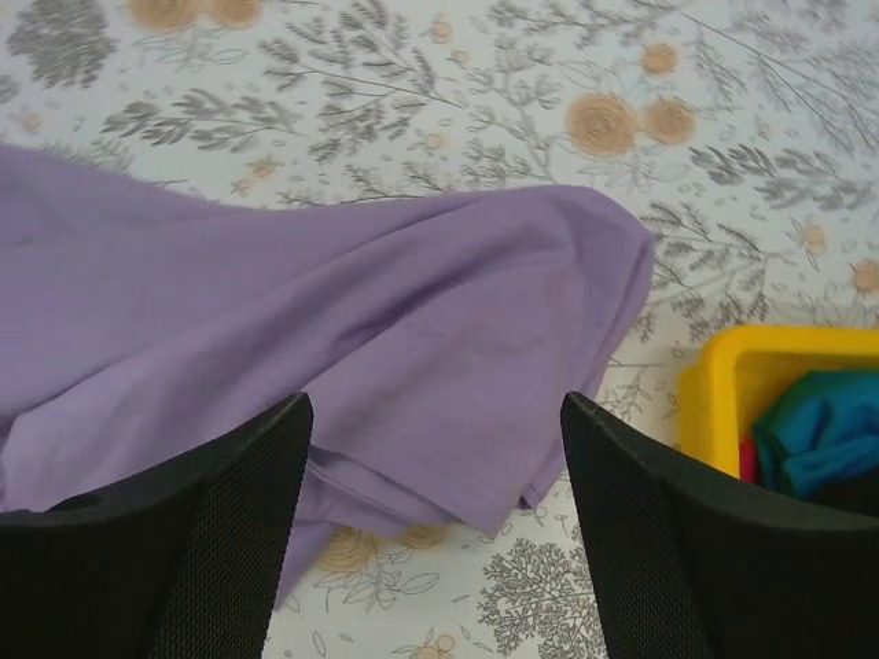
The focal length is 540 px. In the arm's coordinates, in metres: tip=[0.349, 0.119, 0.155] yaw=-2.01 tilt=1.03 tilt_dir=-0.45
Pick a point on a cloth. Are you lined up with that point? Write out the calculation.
Cloth: pixel (816, 438)
Where the gripper would land if it went straight down: (433, 410)
Offset right in the picture ≈ 0.178 m
Offset up in the picture ≈ -0.014 m
Picture right, in the arm's axes = (cos(yaw), sin(yaw)) = (cos(-2.01), sin(-2.01)) = (-0.425, -0.905)
Picture up, in the arm's axes = (-sin(yaw), cos(yaw)) = (0.905, -0.425)
Move = offset right × picture right + offset up × picture up = 0.178 × (-0.425, -0.905) + (-0.014) × (0.905, -0.425) = (-0.088, -0.155) m
New position = tip + move = (0.349, 0.119) + (-0.088, -0.155) = (0.261, -0.036) m
Length of the move = √((-0.088)² + (-0.155)²) = 0.178 m
Lined up (within 0.02 m)? 0.178 ≥ 0.02, so no
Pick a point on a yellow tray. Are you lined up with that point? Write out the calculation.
Yellow tray: pixel (718, 418)
Where the gripper would land if it went straight down: (433, 410)
Offset right in the picture ≈ 0.121 m
Offset up in the picture ≈ -0.004 m
Picture right, in the arm's axes = (cos(yaw), sin(yaw)) = (cos(-2.01), sin(-2.01)) = (-0.425, -0.905)
Picture up, in the arm's axes = (-sin(yaw), cos(yaw)) = (0.905, -0.425)
Move = offset right × picture right + offset up × picture up = 0.121 × (-0.425, -0.905) + (-0.004) × (0.905, -0.425) = (-0.055, -0.108) m
New position = tip + move = (0.349, 0.119) + (-0.055, -0.108) = (0.294, 0.011) m
Length of the move = √((-0.055)² + (-0.108)²) = 0.121 m
Lined up (within 0.02 m)? 0.121 ≥ 0.02, so no
